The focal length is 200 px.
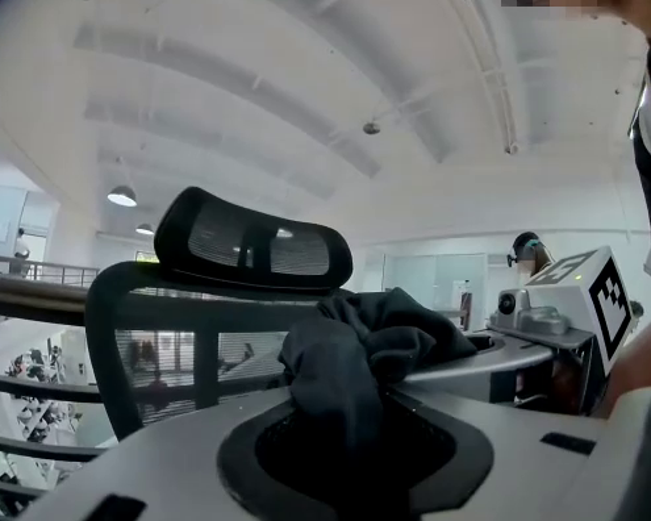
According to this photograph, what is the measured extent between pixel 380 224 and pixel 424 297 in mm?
2189

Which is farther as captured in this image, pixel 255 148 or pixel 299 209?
pixel 299 209

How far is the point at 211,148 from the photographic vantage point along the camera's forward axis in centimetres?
339.9

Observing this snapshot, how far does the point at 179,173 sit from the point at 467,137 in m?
5.558

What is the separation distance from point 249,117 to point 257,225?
11.678 ft

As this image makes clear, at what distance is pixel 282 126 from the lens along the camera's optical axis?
3073mm

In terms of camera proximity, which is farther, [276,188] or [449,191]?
[276,188]

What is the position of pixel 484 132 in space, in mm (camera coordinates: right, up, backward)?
(2225, 1945, -2111)

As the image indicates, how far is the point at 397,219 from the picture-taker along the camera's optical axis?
3594 mm

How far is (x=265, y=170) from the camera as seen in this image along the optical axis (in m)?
4.046

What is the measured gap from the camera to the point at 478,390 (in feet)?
0.232

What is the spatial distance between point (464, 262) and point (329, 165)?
364.7 centimetres

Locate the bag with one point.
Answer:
[355, 351]

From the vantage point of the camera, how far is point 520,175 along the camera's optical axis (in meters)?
2.101

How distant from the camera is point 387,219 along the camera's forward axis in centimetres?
375.5

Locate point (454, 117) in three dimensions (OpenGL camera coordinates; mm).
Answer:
(1725, 2061, -2147)

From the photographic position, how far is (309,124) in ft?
9.809

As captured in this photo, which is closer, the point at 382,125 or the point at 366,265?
the point at 382,125
